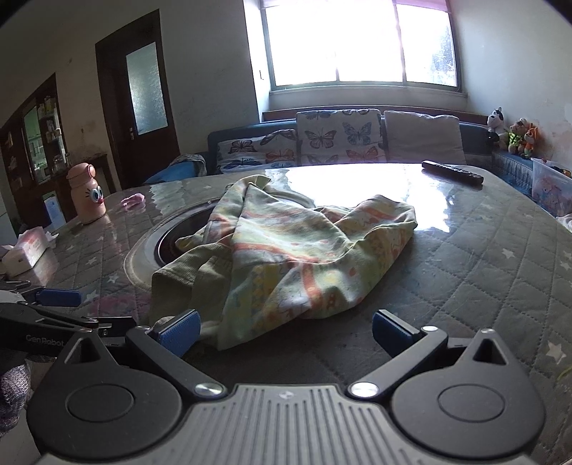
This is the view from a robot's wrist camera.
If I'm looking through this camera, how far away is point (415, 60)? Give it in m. 2.040 meters
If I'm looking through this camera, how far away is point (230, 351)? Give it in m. 0.201 meters
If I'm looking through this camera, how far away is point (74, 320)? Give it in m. 0.127 meters
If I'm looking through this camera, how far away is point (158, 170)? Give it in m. 2.502 meters
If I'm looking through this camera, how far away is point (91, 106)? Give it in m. 1.971 meters
